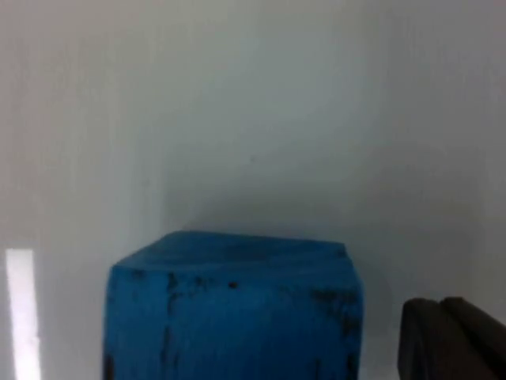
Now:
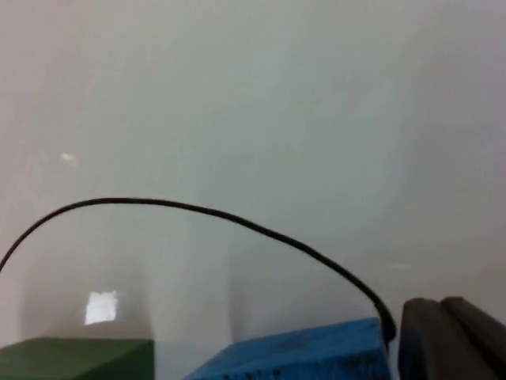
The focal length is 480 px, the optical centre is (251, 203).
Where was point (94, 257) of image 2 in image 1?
out of view
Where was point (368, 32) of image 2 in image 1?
out of view
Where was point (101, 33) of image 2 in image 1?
out of view
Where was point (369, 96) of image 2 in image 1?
out of view
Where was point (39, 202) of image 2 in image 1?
out of view
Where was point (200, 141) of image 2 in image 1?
out of view
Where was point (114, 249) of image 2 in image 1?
out of view
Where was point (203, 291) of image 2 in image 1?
out of view
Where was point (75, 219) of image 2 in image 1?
out of view
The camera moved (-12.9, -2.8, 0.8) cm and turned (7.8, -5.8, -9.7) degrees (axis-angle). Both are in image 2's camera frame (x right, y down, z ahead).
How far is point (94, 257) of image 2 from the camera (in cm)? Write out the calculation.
Match in image 1: out of view, so can't triangulate
Depth by eye ≈ 18.5 cm
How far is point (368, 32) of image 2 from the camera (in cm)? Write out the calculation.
Match in image 1: out of view, so can't triangulate
Depth by eye ≈ 16.7 cm
